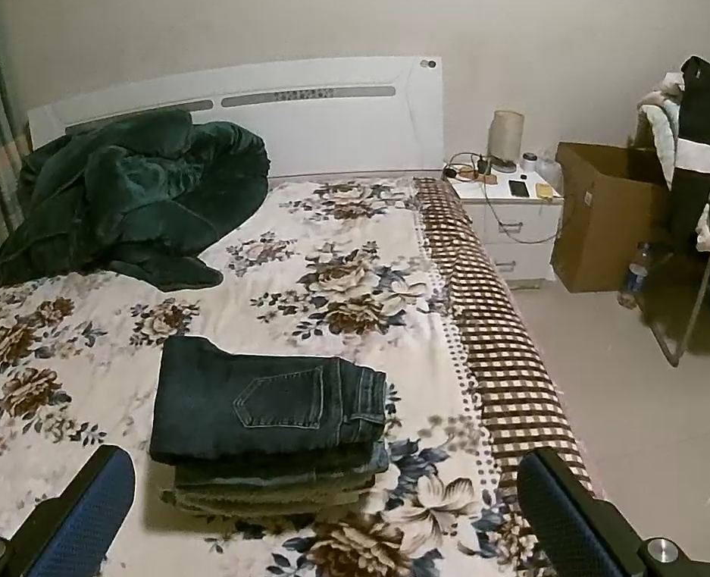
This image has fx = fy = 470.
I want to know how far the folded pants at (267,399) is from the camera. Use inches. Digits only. 23.8
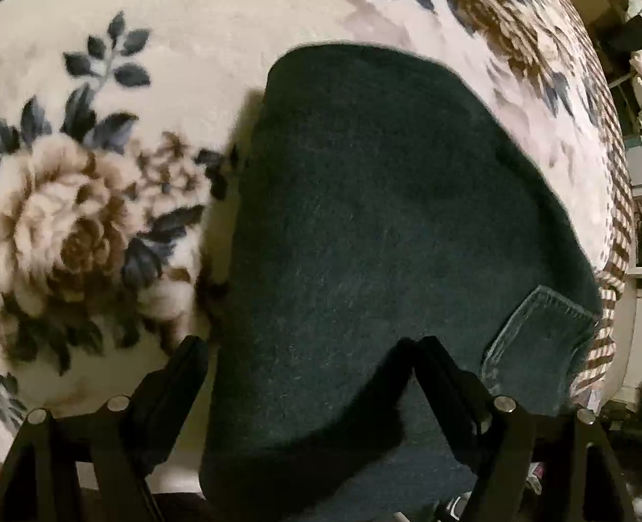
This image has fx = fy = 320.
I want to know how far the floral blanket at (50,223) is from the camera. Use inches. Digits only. 4.2
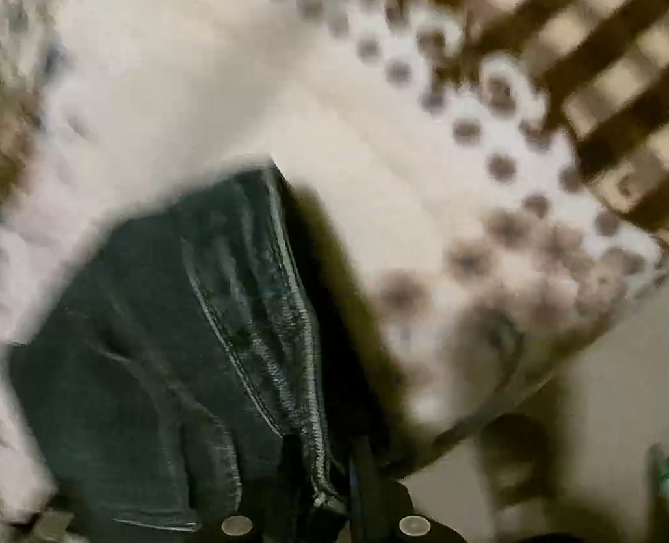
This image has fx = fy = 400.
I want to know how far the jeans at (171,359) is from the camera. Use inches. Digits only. 7.3
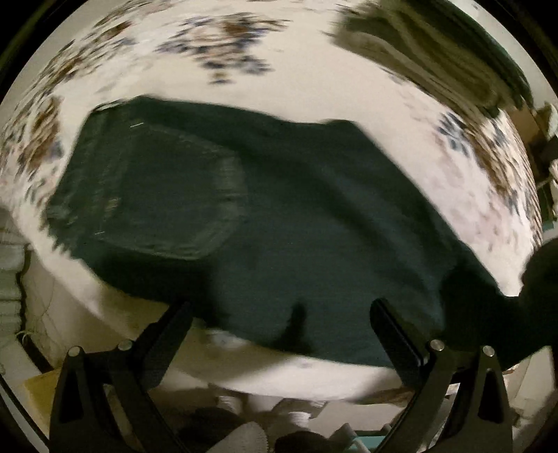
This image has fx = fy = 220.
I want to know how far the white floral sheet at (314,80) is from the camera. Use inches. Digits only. 8.1
